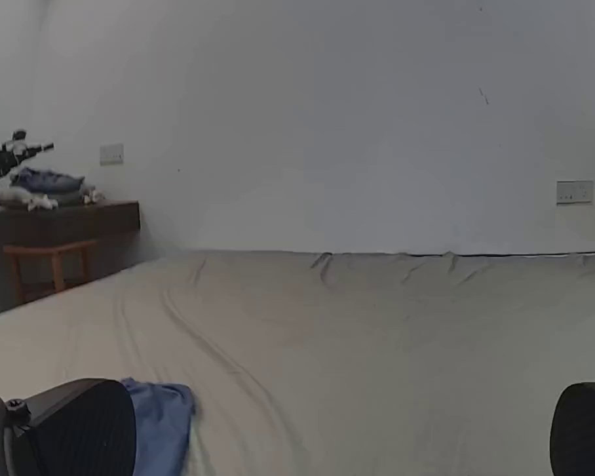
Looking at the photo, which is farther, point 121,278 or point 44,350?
point 121,278

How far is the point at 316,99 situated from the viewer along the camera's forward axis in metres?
1.471

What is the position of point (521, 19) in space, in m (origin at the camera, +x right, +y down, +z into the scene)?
(0.915, -0.901, 1.176)

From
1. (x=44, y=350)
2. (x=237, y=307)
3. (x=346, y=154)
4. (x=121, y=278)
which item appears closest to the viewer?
(x=44, y=350)

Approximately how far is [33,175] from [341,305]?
157.8 centimetres

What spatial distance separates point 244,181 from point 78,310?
0.908m

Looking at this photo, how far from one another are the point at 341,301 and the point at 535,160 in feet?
3.290

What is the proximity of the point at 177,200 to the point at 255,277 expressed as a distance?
0.714 meters

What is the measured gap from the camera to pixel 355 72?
1409 millimetres

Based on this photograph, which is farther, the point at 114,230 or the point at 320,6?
the point at 114,230

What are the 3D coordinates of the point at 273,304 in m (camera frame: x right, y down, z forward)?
(-0.064, 0.173, 0.967)

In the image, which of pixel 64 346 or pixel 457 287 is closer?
pixel 64 346

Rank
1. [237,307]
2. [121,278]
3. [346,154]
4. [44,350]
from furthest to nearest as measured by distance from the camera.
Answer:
[346,154], [121,278], [237,307], [44,350]

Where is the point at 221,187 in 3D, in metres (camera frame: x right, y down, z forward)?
(-0.341, -0.222, 1.646)

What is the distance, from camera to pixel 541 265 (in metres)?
1.117

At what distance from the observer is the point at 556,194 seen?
1.256 m

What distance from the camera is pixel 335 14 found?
138.9 cm

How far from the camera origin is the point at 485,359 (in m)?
0.578

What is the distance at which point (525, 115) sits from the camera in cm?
124.6

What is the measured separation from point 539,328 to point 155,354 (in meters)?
0.772

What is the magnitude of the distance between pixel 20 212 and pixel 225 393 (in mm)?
1315

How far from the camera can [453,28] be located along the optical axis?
1268 millimetres

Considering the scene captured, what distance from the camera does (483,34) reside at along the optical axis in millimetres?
1237
